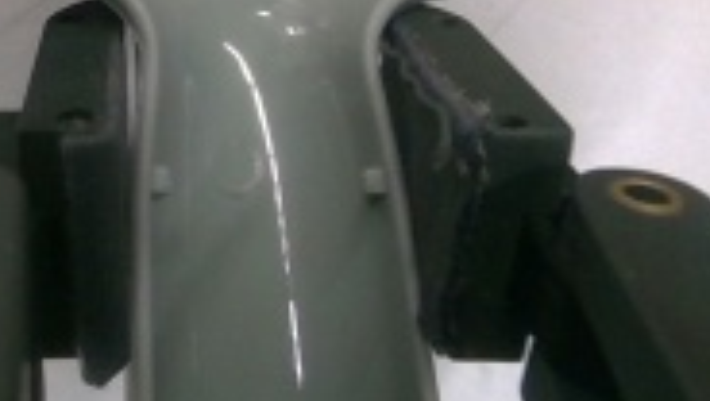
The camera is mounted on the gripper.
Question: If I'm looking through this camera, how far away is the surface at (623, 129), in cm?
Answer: About 23 centimetres

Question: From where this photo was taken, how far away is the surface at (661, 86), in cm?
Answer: About 24 centimetres

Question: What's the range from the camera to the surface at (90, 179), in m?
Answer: About 0.08 metres

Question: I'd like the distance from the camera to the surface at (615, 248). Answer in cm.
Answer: About 8 centimetres

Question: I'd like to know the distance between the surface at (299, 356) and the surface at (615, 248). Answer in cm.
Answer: About 3 centimetres

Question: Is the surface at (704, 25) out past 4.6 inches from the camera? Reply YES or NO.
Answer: YES

